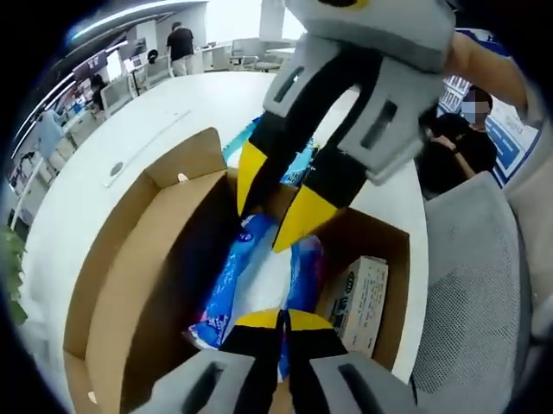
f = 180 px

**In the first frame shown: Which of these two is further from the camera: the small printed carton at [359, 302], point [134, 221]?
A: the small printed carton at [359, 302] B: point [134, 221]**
B

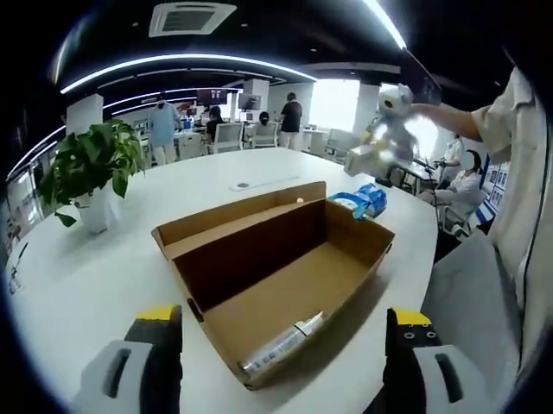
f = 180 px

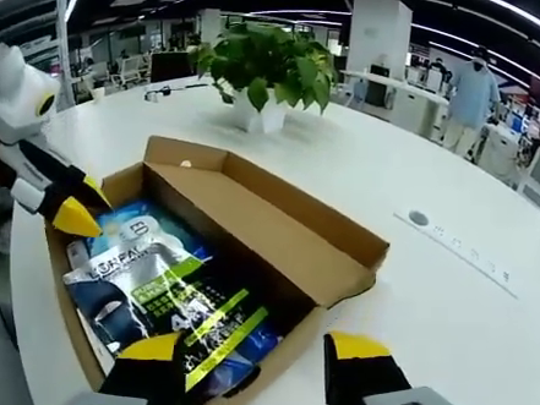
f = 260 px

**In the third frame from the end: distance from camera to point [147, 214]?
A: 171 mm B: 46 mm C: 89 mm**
A

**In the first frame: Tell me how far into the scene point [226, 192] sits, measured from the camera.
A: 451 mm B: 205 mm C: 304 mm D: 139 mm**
D

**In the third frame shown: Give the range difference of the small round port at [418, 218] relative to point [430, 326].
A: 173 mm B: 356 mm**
A

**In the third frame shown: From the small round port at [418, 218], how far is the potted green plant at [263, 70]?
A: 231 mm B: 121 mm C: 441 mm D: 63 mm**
C

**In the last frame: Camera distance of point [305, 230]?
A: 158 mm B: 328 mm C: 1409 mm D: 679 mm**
B

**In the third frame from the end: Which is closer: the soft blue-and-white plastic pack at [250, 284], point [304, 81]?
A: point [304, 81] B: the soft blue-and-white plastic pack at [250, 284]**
A

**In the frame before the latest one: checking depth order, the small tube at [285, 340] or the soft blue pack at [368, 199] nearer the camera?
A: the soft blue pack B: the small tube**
B

